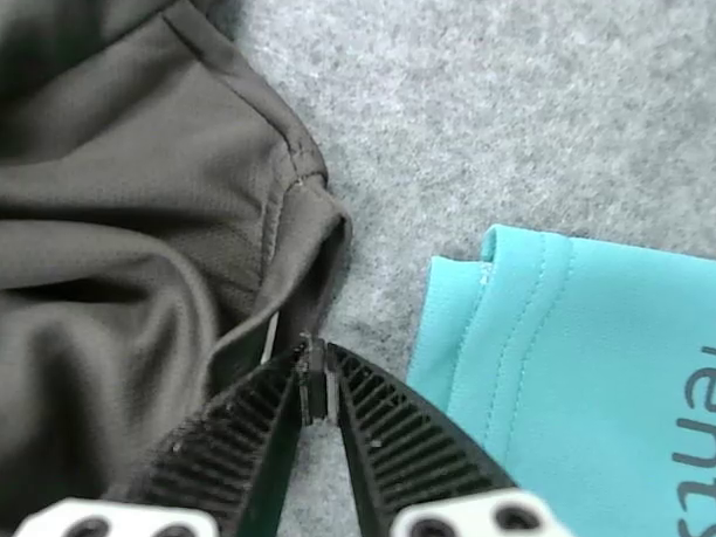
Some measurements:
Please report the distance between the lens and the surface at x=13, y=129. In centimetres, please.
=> 12.7 centimetres.
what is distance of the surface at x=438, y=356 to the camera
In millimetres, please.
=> 130 millimetres.
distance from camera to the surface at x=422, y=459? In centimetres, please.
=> 8.7 centimetres.
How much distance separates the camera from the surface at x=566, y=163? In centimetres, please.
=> 13.8 centimetres.
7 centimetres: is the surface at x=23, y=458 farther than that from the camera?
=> Yes.
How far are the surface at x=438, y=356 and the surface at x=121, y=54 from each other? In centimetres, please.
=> 10.6 centimetres.
